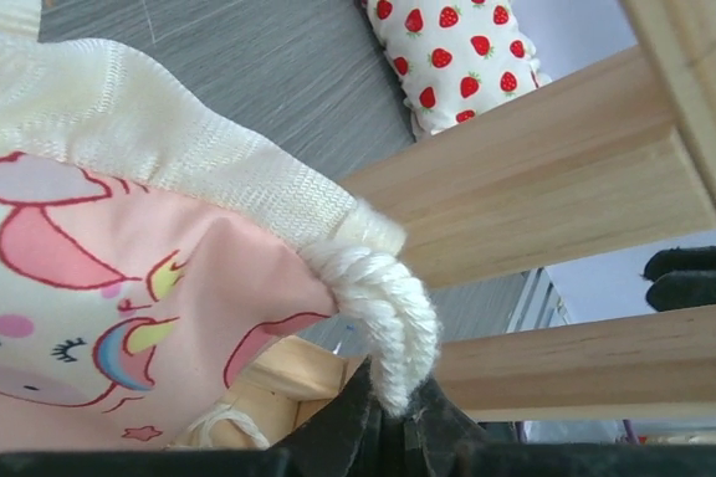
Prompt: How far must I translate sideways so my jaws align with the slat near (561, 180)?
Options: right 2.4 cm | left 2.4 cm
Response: right 2.4 cm

